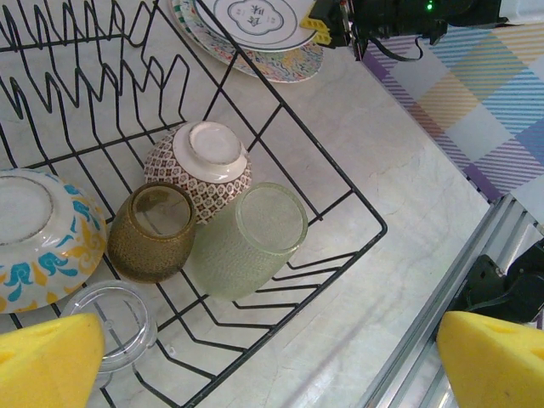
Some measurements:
After the wrist spins the camera 180 degrees about its viewing axis, where does the blue-and-yellow bowl at (37, 224) appear, right or left?
right
Which direction, left or right as seen in the image, should the amber cup at (154, 231) be nudged to get it farther from the pale-green cup at (252, 238)?
left
If the amber cup at (154, 231) rolls and bumps the pale-green cup at (252, 238), does the pale-green cup at (252, 238) get pushed right or left as the camera sees it?
right
